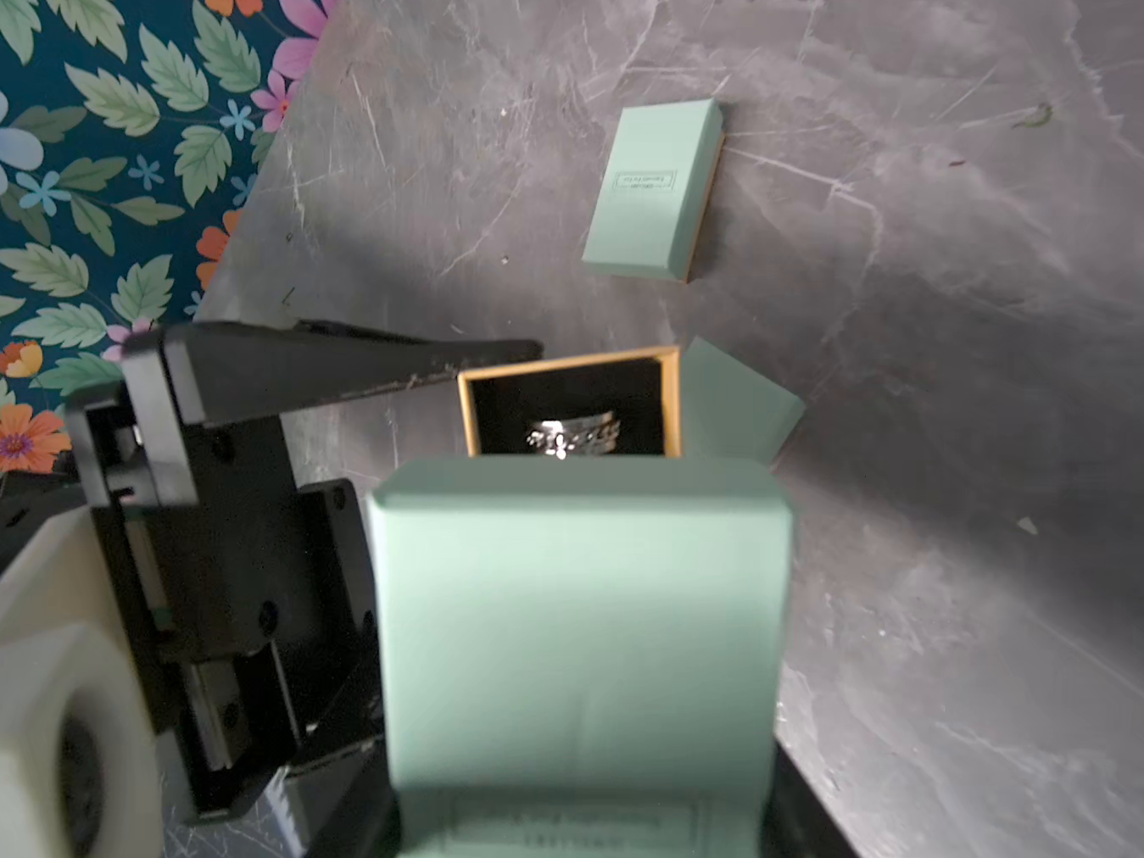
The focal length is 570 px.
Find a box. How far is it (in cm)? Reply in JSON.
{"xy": [629, 386], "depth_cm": 13.8}
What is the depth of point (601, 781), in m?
0.075
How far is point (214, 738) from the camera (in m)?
0.140
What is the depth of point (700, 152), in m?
0.271
